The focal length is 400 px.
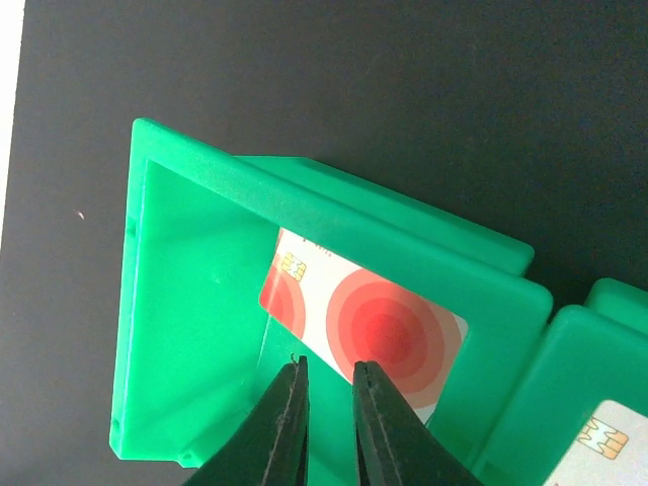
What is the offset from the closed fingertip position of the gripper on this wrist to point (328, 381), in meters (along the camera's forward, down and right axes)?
(0.095, 0.033, 0.001)

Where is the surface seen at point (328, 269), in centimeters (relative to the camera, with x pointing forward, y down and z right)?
(15.5, 1.0, 0.3)

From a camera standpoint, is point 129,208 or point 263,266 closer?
point 129,208

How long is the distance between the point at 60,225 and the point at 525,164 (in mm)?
366

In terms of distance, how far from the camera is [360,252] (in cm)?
8.0

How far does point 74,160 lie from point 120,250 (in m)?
0.089

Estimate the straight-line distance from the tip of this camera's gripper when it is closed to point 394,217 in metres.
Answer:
0.057

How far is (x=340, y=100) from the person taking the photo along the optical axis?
166 millimetres

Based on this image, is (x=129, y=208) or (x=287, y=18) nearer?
(x=129, y=208)

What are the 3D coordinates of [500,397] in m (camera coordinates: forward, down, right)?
(0.069, 0.027, 0.032)

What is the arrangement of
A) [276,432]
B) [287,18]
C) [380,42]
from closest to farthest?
[276,432] < [380,42] < [287,18]

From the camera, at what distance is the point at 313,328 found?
166 mm

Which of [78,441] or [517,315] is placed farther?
[78,441]

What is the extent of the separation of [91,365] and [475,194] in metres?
0.358

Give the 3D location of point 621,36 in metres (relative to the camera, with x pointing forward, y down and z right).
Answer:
(0.111, -0.059, 0.085)

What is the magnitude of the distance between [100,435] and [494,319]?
1.362 ft

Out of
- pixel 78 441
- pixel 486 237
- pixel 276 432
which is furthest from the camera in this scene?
pixel 78 441

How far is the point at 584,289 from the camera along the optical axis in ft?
0.412

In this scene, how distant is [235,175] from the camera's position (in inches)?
3.83

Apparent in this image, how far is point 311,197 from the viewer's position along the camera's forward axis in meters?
0.085

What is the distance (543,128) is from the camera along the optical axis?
125 mm

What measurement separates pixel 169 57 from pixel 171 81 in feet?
0.043

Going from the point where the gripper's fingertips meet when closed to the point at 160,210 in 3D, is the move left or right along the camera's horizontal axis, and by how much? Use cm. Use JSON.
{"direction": "left", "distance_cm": 5.4}

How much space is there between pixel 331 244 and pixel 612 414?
0.282 ft

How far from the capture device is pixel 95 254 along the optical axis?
314 millimetres

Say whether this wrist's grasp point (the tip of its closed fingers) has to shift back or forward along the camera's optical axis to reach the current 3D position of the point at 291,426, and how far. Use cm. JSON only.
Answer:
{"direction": "back", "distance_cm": 2.8}

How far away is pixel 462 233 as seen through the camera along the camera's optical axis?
125 mm
